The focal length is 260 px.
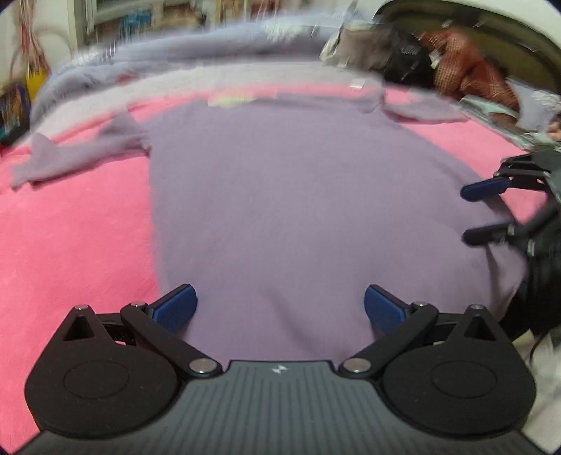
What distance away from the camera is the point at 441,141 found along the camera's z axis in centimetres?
32.6

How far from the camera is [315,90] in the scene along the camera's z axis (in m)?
0.43

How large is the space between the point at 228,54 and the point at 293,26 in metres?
0.31

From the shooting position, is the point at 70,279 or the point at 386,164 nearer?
the point at 70,279

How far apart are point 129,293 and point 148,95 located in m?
0.49

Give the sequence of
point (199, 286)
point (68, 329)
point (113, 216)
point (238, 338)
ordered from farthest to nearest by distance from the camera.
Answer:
point (113, 216), point (199, 286), point (238, 338), point (68, 329)

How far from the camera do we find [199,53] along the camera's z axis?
84.3cm

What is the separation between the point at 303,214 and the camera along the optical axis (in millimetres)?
190

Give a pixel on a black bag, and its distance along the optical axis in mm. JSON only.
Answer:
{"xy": [407, 67], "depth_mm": 653}

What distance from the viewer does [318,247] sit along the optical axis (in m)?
0.17

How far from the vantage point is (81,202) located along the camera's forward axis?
199 mm

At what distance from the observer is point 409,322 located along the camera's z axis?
79mm

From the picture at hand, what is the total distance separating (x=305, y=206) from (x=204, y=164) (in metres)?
0.11

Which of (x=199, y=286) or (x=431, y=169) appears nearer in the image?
(x=199, y=286)

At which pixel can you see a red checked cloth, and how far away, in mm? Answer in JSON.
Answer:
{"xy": [470, 67], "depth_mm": 633}

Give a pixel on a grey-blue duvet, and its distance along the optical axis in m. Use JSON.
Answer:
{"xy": [196, 46], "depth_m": 0.816}

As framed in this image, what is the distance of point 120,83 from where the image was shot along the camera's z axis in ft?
1.95

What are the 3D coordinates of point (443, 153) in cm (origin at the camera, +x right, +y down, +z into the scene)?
(20.3, -9.2, 27.6)

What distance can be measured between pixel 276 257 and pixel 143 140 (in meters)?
0.22

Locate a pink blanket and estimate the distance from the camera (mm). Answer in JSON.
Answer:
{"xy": [69, 238], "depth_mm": 166}

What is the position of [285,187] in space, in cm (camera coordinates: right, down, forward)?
(0.3, -3.3, 21.4)
